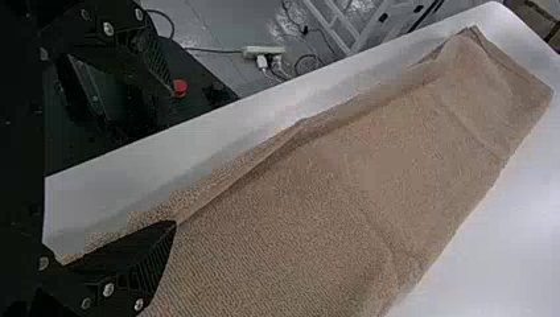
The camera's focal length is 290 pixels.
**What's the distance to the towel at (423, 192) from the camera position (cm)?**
26.8cm

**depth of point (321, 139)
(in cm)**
25.9cm

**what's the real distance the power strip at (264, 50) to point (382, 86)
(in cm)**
114.7cm

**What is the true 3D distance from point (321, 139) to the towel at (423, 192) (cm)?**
10.9cm

